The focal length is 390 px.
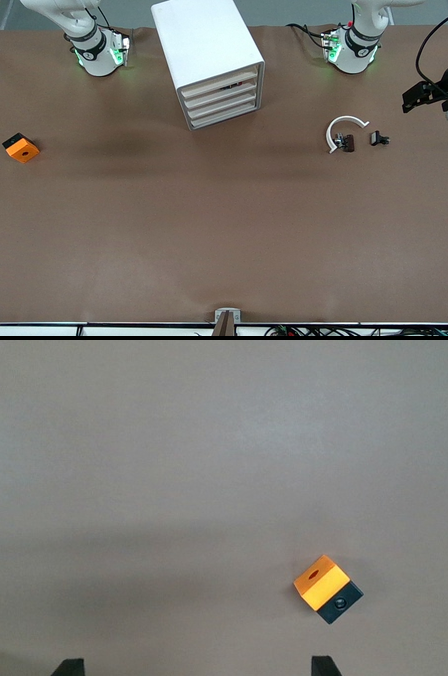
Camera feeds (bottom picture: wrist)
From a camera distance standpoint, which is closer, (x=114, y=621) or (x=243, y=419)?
(x=243, y=419)

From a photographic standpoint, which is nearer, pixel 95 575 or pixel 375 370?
pixel 375 370

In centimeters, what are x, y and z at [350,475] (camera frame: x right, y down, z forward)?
(20.7, -5.2, 62.6)

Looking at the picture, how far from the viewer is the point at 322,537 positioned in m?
0.638

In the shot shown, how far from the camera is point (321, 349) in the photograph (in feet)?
1.985

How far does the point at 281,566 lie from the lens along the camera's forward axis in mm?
644

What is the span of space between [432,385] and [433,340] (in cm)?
6.8

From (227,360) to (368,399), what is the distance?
230 millimetres

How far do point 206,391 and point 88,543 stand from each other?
0.317 meters

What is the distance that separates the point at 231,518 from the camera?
2.087 feet

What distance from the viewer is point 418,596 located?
2.126 ft

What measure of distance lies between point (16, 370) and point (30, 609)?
0.397 meters

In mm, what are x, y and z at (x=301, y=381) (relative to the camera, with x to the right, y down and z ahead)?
(122, -199, 611)

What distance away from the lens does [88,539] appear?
0.642 m

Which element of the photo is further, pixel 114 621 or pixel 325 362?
pixel 114 621

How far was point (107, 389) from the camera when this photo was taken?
615mm

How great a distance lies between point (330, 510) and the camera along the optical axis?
24.92 inches

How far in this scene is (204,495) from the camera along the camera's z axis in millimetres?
632

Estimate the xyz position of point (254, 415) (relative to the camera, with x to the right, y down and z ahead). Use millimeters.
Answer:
(49, -146, 617)

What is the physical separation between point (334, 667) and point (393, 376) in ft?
1.906

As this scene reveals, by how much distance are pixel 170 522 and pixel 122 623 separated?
19.9 cm
